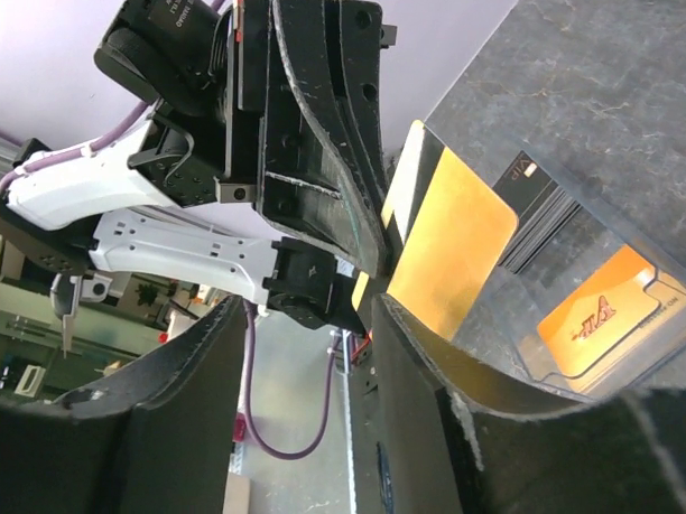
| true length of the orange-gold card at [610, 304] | 8.2 cm. |
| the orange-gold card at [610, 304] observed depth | 29.4 cm. |
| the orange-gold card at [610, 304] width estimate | 4.2 cm. |
